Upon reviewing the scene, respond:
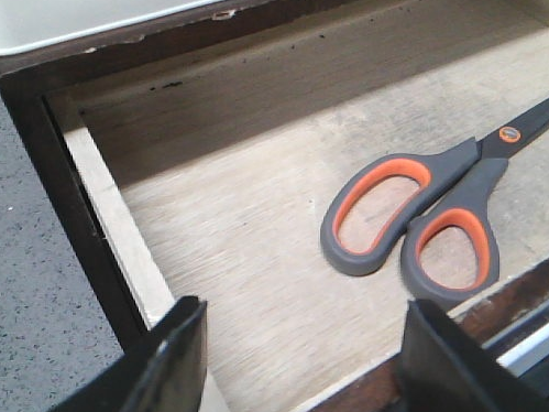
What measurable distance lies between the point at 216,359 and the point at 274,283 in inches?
1.57

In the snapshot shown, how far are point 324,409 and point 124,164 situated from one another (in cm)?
18.8

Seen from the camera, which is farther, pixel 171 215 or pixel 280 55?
pixel 280 55

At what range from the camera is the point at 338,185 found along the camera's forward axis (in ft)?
0.889

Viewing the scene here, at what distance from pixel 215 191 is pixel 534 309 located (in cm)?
16.2

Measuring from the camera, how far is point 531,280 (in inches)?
5.92

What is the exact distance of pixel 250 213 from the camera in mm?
260

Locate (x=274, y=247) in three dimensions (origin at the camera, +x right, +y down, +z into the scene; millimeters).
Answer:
(0, 19, 248)

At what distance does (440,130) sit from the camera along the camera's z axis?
0.295 meters

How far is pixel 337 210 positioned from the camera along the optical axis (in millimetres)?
246

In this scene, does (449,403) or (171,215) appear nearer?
(449,403)

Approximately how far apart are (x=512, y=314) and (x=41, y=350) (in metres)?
0.298

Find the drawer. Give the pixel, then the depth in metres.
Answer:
(284, 270), 0.240 metres

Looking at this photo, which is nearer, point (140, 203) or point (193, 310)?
point (193, 310)

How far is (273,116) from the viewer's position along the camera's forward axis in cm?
30.4

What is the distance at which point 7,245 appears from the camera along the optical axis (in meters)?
0.409

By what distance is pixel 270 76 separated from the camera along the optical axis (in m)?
0.327

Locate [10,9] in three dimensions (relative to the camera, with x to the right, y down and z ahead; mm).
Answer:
(-87, -65, 183)
